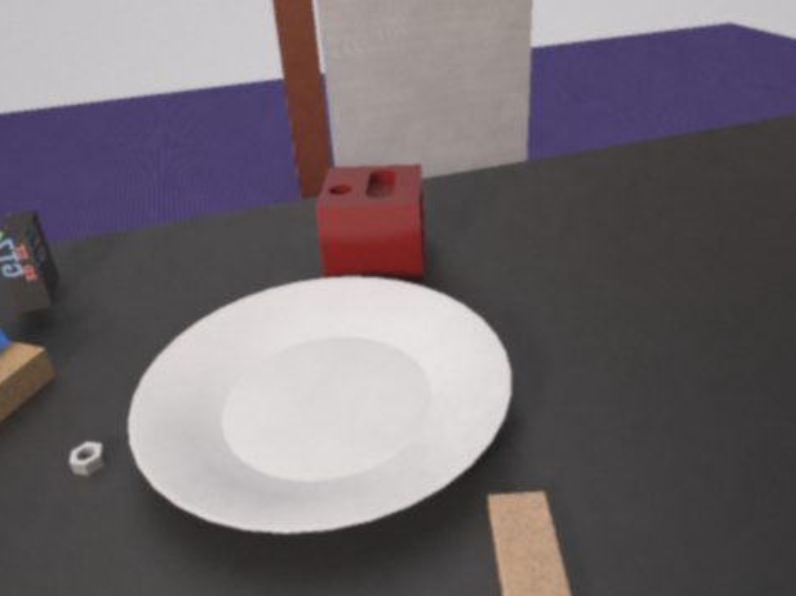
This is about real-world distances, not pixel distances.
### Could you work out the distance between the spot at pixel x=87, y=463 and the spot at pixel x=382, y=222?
25.9 centimetres.

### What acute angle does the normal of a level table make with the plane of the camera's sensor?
33 deg.

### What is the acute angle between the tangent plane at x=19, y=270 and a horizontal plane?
90 deg.

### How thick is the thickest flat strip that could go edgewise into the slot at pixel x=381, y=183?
2.3 centimetres.

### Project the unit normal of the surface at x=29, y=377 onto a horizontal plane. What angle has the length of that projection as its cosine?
0 deg.

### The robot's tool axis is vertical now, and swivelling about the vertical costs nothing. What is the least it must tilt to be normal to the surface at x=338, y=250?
90 deg.

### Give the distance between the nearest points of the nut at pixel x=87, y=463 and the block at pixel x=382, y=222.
21.4 centimetres.

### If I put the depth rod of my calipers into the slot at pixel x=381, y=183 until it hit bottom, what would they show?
1.0 centimetres.

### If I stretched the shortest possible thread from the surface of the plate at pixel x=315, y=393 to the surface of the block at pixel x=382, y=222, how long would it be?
3.1 centimetres.

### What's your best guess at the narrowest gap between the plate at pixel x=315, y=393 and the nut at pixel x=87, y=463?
2.5 centimetres.

